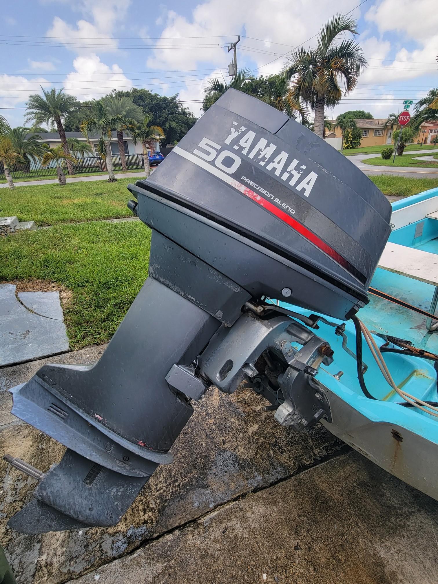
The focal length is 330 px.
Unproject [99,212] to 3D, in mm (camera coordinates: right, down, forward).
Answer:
(-2462, -1637, 6750)

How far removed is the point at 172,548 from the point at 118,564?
189 millimetres

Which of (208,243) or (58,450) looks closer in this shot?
(208,243)

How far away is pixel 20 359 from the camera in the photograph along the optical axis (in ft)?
7.29

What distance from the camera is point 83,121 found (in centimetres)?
1391

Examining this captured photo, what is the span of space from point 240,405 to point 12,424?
1.22m

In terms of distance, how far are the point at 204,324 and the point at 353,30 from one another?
12398 millimetres

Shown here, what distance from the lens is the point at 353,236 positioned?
1032 mm

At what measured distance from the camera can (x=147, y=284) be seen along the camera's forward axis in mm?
1041

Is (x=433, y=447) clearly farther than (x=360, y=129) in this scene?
No

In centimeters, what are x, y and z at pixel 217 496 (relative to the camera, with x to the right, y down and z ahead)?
(-1, 85, 136)

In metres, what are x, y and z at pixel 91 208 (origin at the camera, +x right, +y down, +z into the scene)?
(-2.86, -1.87, 7.30)

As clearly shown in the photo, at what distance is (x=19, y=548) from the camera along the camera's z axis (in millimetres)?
1180

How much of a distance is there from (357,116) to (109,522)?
235 feet

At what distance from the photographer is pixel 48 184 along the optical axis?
14562mm

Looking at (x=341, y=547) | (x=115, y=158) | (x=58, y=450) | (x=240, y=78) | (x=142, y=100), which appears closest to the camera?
(x=341, y=547)

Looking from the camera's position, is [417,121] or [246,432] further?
[417,121]

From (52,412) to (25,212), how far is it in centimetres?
729

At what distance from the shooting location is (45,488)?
859 millimetres

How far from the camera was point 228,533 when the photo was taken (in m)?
1.23

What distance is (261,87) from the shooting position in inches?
539

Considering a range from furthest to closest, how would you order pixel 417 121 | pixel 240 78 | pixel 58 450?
pixel 417 121, pixel 240 78, pixel 58 450

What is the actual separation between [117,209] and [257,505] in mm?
6782
